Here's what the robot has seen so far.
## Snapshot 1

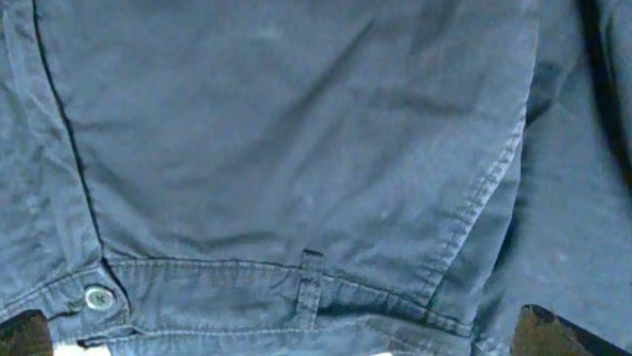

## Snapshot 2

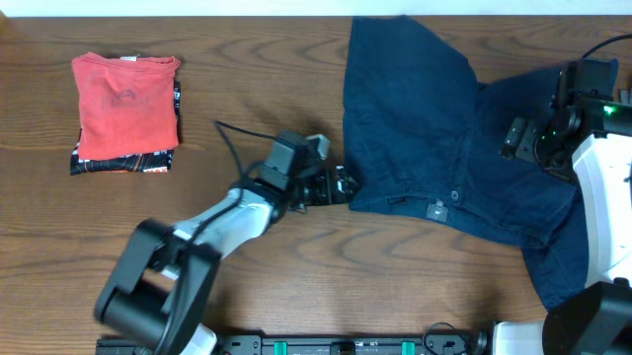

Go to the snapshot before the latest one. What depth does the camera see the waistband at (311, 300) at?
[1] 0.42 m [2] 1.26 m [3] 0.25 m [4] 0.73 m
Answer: 3
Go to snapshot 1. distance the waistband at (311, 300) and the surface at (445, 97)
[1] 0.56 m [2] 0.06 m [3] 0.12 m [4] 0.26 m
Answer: 3
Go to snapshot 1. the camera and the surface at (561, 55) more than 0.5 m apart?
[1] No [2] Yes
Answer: 1
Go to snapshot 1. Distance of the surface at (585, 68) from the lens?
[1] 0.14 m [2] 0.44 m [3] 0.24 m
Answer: 3
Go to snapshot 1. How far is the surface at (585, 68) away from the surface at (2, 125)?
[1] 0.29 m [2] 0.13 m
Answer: 1
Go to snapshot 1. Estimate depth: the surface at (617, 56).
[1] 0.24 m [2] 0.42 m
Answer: 1
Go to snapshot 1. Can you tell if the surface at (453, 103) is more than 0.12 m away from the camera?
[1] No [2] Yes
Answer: 2
